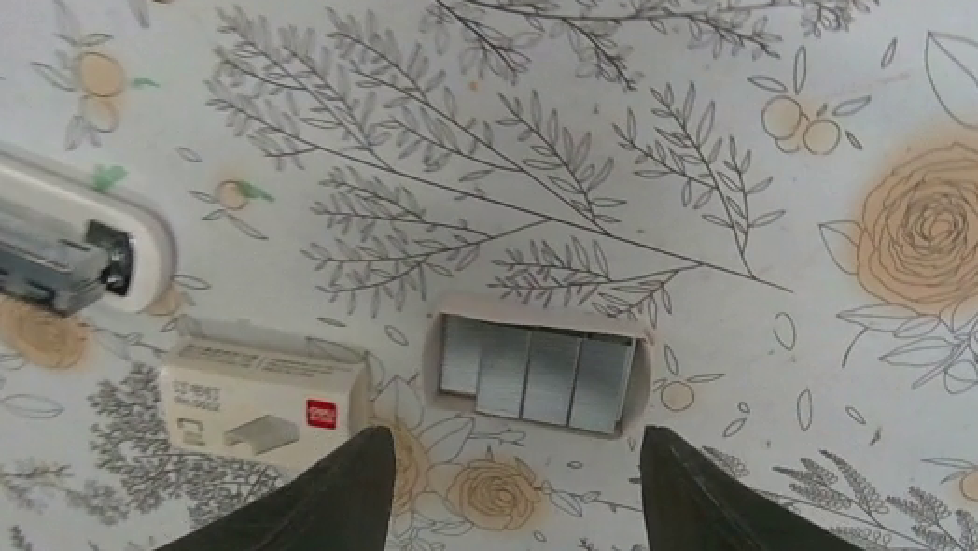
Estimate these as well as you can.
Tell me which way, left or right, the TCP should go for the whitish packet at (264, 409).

Left

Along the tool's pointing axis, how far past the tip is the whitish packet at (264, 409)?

34 millimetres

